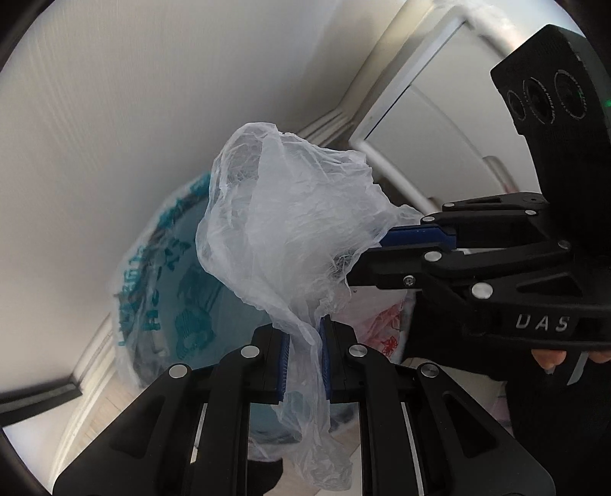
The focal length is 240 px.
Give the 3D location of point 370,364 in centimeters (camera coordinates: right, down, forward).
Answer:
(2.2, 3.7, 6.9)

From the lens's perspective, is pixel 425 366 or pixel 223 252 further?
pixel 223 252

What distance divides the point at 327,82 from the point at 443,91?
0.883 feet

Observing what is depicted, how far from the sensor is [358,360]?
0.072 meters

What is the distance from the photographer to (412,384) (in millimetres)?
62

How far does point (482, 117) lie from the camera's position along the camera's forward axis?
0.168 metres

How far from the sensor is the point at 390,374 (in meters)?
0.063

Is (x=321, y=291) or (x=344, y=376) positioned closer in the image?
(x=344, y=376)

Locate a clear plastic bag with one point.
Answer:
(290, 228)

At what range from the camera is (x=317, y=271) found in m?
0.119

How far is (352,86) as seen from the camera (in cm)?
48.2

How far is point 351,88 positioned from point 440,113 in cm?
39.1

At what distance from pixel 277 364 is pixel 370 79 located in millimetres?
622

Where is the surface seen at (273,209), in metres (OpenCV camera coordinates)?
(-0.015, -0.022, 0.117)

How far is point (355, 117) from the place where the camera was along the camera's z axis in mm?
566

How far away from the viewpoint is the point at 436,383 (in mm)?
57

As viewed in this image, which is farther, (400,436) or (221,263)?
(221,263)

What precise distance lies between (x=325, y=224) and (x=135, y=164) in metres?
0.182
